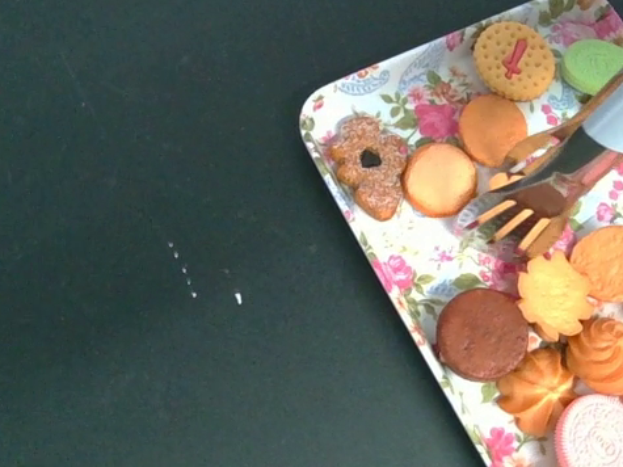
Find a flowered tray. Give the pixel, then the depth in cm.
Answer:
[400, 277], 28.4 cm

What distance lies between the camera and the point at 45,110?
29.6cm

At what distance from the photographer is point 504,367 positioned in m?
0.259

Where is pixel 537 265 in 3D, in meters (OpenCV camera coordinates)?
(0.113, 0.016, 0.274)

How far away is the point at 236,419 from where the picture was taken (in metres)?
0.264

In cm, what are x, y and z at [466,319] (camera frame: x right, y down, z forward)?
(7.3, 4.1, 26.3)

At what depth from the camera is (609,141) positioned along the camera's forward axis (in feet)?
0.584

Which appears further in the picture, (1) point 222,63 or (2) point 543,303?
(1) point 222,63

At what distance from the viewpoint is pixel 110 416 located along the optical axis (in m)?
0.261

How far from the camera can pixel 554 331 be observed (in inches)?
10.51

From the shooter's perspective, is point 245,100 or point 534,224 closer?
point 534,224

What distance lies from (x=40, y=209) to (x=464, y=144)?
0.691 feet

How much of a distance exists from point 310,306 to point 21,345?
127 mm

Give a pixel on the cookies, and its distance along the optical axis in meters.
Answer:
[610,356], 0.256 meters

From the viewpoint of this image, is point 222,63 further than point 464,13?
No

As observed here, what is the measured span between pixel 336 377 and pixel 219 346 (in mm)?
56

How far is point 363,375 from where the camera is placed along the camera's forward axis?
0.896ft

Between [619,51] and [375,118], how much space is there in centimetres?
15.6

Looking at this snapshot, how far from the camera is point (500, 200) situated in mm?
263
